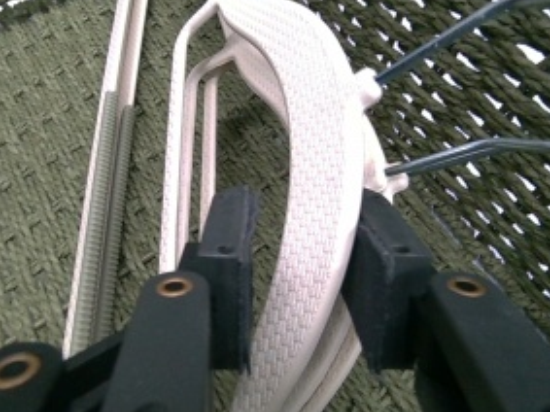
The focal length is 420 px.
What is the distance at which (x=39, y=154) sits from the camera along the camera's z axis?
20.5 cm

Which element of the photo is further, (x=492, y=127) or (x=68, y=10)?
(x=68, y=10)

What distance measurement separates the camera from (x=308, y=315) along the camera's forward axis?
83mm

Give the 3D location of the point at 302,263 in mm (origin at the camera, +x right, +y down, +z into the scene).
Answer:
(5, 11, 84)

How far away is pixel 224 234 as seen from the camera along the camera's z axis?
8.1cm

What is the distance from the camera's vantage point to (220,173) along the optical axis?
0.204m

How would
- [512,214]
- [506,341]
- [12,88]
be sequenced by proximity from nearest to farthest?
[506,341], [512,214], [12,88]

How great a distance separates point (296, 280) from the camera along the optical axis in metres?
0.085

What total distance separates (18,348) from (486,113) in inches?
5.80

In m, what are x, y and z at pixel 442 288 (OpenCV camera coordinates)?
(0.027, 0.013, 0.071)

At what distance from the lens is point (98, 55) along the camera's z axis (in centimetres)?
23.1

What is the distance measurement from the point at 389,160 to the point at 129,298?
0.136 m

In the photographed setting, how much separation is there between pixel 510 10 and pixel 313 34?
0.064 metres

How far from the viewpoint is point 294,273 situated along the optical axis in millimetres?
85

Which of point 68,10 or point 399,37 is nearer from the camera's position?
point 399,37

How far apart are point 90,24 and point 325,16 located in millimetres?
142

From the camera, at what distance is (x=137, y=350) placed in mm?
56

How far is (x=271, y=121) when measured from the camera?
0.215 metres

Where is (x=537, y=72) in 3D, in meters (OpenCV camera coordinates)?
(0.073, -0.037, 0.120)

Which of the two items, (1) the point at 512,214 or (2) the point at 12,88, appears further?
(2) the point at 12,88

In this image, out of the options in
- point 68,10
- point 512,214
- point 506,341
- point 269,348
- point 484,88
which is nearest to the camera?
point 506,341

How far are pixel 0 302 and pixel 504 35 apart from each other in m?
0.214

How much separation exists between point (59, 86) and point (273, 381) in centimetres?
20.6
